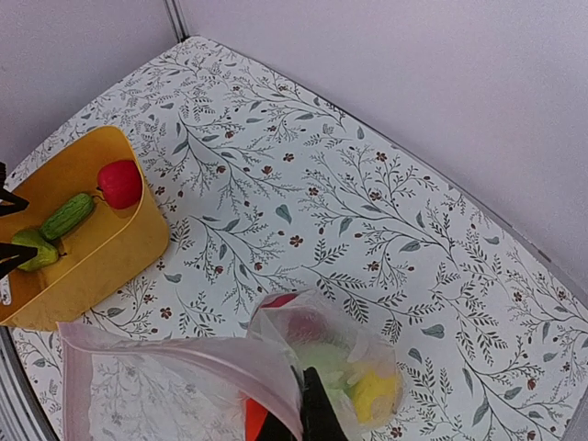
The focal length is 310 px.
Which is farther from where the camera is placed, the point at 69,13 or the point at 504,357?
the point at 69,13

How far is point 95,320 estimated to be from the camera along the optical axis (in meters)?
0.373

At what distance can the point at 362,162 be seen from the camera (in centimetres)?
47.3

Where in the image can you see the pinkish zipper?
[184,354]

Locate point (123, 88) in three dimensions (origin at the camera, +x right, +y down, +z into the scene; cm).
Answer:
(-40.5, -30.6, 62.1)

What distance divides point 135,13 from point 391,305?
84.2cm

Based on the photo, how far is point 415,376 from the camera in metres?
0.325

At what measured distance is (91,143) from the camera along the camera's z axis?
401 millimetres

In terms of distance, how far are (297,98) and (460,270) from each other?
15.85 inches

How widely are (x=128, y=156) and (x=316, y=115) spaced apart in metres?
0.321

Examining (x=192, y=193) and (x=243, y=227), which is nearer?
(x=243, y=227)

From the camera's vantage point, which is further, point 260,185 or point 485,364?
point 260,185

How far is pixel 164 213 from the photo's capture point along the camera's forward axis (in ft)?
1.472

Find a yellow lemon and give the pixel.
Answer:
[377,393]

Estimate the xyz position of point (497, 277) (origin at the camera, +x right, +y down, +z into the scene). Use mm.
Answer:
(285, 84, 372)

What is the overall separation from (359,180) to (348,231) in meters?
0.085

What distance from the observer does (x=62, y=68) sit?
54.1 cm

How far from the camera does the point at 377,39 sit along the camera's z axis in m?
0.384

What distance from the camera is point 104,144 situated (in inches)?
16.15
